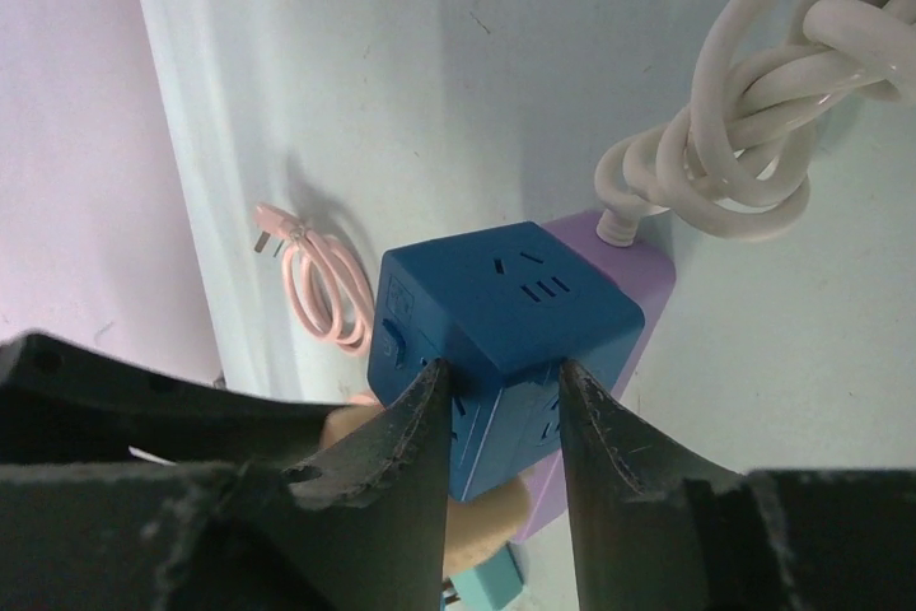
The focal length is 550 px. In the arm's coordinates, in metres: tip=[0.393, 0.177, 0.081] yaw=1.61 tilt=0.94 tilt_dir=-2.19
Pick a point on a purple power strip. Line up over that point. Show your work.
Purple power strip: pixel (646, 287)
Spot straight below the gripper: (508, 372)
Gap right in the image ≈ 0.002 m
Gap up in the image ≈ 0.011 m
Image right, in the arm's axes = (cos(yaw), sin(yaw)) = (cos(1.61), sin(1.61)) = (-0.039, 0.999)
Image up, in the arm's axes = (-sin(yaw), cos(yaw)) = (-0.999, -0.039)
Move = gap right × image right + gap up × image up = 0.002 × (-0.039, 0.999) + 0.011 × (-0.999, -0.039) = (-0.011, 0.002) m
New position = tip + move = (0.393, 0.177) + (-0.011, 0.002) = (0.382, 0.179) m
Distance to move = √((-0.011)² + 0.002²) = 0.011 m
Lined up before the move (within 0.02 m)? 0.011 < 0.02, so yes
